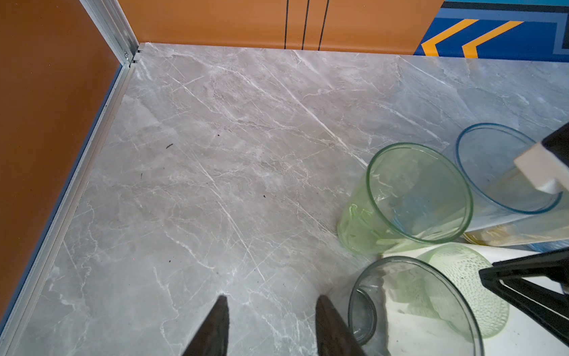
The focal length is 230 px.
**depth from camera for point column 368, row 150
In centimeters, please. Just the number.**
37.1

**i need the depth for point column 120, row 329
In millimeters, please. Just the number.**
250

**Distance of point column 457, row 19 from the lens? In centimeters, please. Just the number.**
44.6

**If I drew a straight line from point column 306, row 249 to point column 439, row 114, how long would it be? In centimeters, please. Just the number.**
32.6

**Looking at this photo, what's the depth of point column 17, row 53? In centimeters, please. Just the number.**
28.5

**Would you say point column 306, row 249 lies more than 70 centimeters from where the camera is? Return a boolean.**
False

